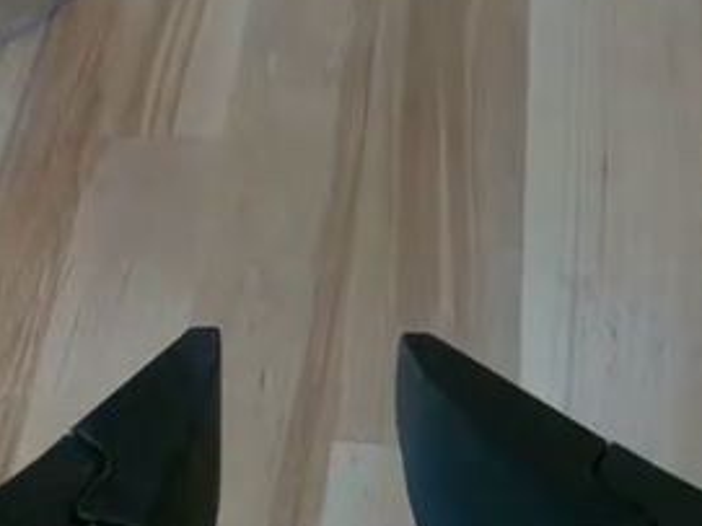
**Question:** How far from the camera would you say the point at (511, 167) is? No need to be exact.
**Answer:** About 235 mm.

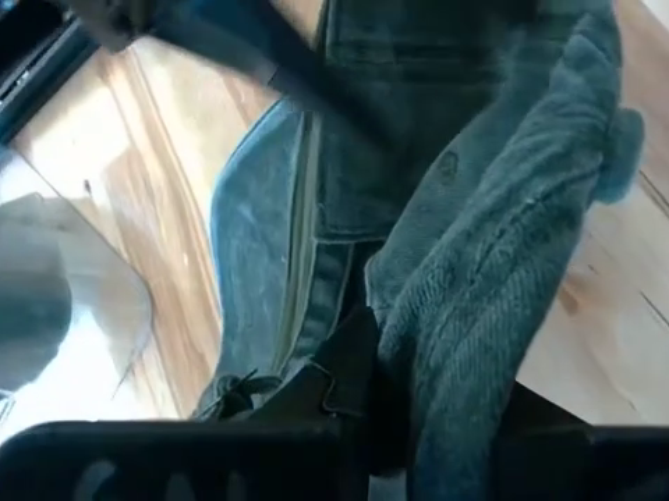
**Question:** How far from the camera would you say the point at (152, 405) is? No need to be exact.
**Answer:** About 275 mm.

